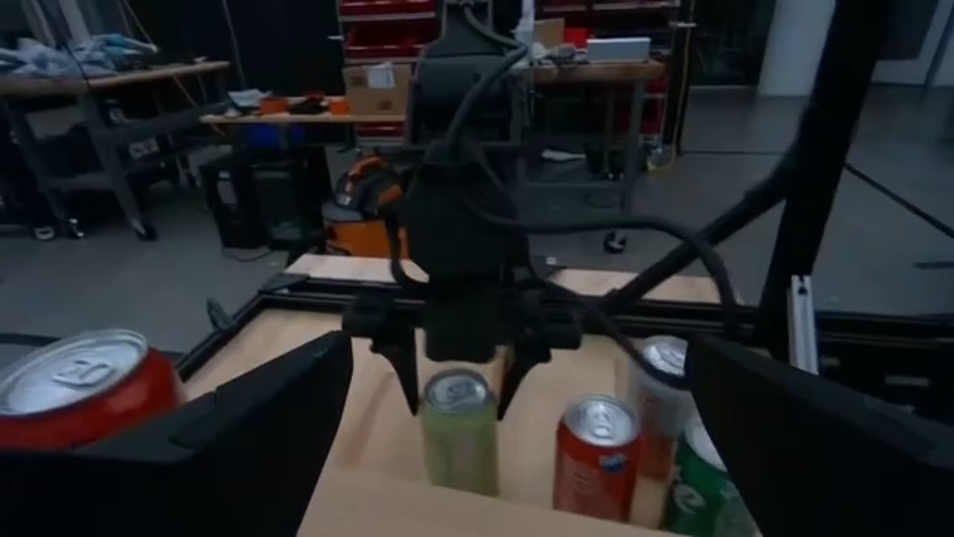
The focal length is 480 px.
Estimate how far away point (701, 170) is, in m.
3.692
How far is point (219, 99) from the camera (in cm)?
363.4
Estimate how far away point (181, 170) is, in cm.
384.8
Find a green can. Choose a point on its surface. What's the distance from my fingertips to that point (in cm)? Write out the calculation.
Where the fingertips would meet: pixel (525, 357), depth ≈ 11.0 cm
Green can: pixel (458, 404), depth ≈ 37.5 cm
Forward = object depth - fingertip depth = 37.5 - 11.0 = 26.5 cm
Right of the fingertips ≈ -2.7 cm
Down from the fingertips ≈ 8.4 cm
Distance = sqrt(forward^2 + right^2 + down^2) = sqrt(26.5^2 + (-2.7)^2 + 8.4^2) = 27.9 cm
